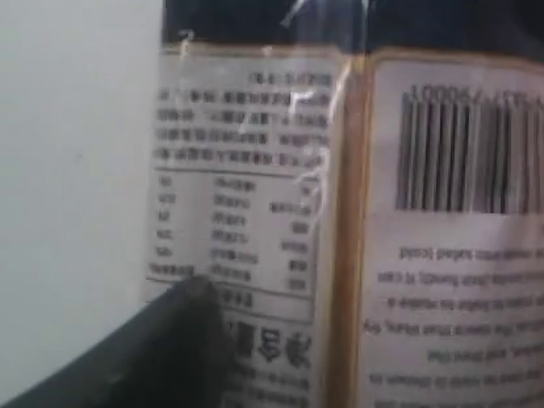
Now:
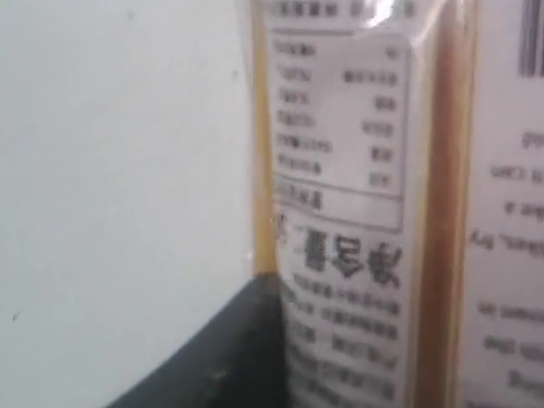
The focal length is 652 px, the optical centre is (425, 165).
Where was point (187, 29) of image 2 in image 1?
[143, 166]
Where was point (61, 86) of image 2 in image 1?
[32, 212]
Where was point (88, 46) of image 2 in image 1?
[58, 180]
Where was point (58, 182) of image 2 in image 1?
[22, 294]
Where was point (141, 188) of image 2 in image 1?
[95, 298]
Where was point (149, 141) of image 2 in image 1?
[105, 257]
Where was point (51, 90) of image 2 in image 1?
[23, 216]
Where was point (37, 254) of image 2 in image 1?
out of view
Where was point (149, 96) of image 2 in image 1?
[107, 220]
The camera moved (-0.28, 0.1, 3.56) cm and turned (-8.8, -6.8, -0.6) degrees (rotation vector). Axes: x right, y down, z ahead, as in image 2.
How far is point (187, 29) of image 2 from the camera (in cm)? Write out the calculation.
In image 1: (143, 166)
Lens distortion: small
Corrected for the turn = (143, 166) rotated by (8.8, 6.8, 0.6) degrees = (229, 65)
Disparity in x = 229 - 187 = 42 px
Pixels from centre = 229 - 425 = -196 px
Depth = (focal length * move right - pixels from centre * move ahead) / disparity = (652 * (-0.28) - (-196) * 3.56) / 42 = (-182.56 - (-697.76)) / 42 = 515.2 / 42 = 12.3 cm
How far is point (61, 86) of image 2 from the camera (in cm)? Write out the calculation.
In image 1: (32, 212)
Lens distortion: small
Corrected for the turn = (32, 212) rotated by (8.8, 6.8, 0.6) degrees = (131, 108)
Disparity in x = 131 - 61 = 70 px
Pixels from centre = 131 - 425 = -294 px
Depth = (focal length * move right - pixels from centre * move ahead) / disparity = (652 * (-0.28) - (-294) * 3.56) / 70 = (-182.56 - (-1046.64)) / 70 = 864.08 / 70 = 12.3 cm
